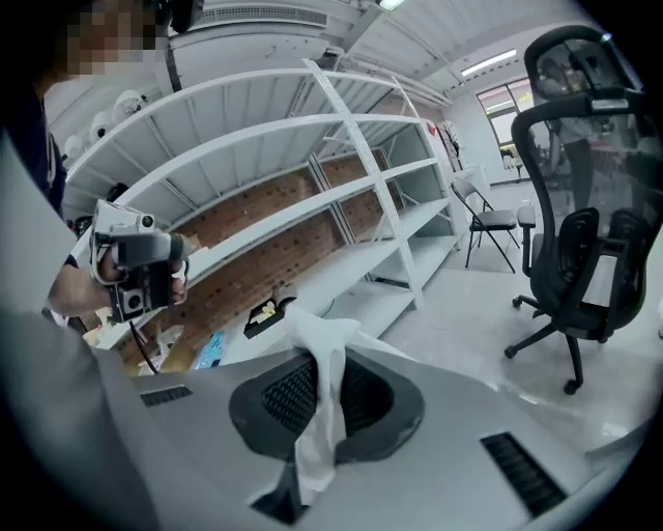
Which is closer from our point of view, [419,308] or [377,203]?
[419,308]

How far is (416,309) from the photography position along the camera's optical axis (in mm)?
1086

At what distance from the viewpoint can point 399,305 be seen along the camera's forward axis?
1016 mm

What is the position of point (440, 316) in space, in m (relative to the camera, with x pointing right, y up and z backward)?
(0.738, -0.353, -0.916)

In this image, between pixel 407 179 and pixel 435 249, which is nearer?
pixel 435 249

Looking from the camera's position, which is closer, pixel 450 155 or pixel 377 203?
pixel 377 203

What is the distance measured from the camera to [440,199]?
1.408 meters

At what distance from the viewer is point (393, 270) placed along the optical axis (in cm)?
142.3

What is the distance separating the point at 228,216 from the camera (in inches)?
39.69

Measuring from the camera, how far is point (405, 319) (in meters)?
1.058

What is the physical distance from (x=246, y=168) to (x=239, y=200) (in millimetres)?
318

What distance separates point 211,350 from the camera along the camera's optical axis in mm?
566

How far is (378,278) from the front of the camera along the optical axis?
1.551 meters

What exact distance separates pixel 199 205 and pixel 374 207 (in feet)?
5.363

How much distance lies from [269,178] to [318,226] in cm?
56.3

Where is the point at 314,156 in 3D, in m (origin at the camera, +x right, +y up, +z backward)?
(-0.158, 0.940, -1.184)

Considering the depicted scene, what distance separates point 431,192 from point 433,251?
0.674 meters
